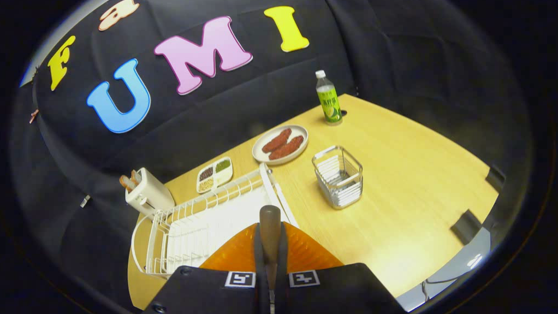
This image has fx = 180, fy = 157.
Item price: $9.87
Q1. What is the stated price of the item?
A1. $9.87

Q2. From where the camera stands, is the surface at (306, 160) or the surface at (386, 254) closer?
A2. surface at (386, 254)

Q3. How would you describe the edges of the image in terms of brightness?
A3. Dark, with heavy vignetting

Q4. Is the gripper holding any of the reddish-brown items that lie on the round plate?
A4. No, the reddish-brown items are resting on the plate and are not held by the gripper.

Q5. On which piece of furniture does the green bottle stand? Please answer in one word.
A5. Table

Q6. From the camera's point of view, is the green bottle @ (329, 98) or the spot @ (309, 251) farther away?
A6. green bottle

